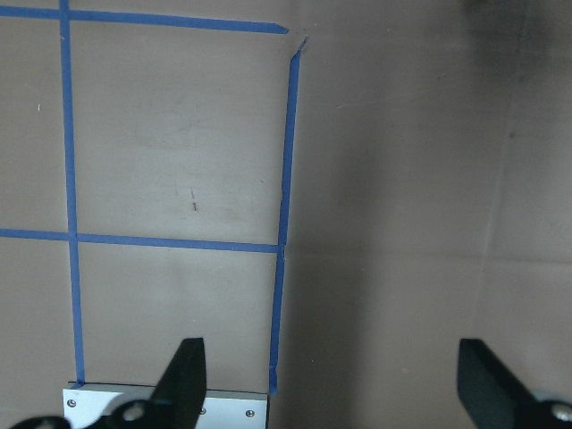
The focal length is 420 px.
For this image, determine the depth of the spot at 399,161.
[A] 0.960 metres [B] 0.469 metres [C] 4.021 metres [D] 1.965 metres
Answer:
B
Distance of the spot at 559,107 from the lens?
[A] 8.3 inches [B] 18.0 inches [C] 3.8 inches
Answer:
B
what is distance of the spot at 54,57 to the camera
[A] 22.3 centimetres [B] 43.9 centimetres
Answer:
B
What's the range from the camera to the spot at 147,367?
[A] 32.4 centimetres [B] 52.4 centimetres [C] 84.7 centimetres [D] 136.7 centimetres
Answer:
B
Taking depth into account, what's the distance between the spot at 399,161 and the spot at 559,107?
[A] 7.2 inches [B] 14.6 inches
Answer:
A
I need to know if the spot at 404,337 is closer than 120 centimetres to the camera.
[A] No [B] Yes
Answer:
B
